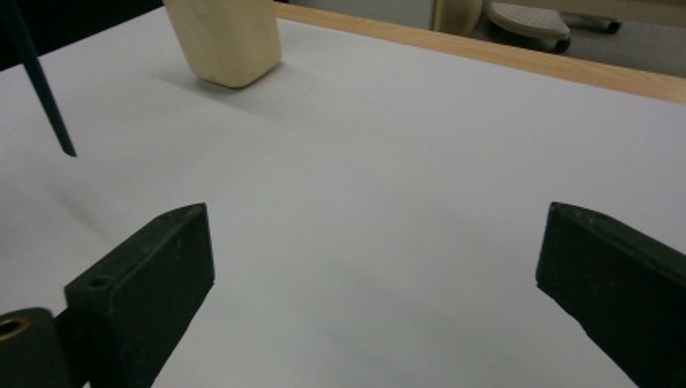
**Camera distance of point x=355, y=243 in centimeters? Number only.**
22.0

**Find the depth of point x=75, y=248. I need it in centimeters. Number only.**
23.1

**Camera distance of point x=656, y=196 in centimeters? Number only.**
23.0

**Figure out the depth difference between point x=652, y=20 and the closer point x=660, y=303
I need it in centimeters. Number only.**
97.1

**Depth reading at point x=73, y=49 in centimeters? Number only.**
46.5

**Point x=38, y=146 is how far from the camera in centimeters? Number only.**
31.4

**how far is it point x=355, y=243 to point x=38, y=146
I need it in centimeters. Number only.**
30.6

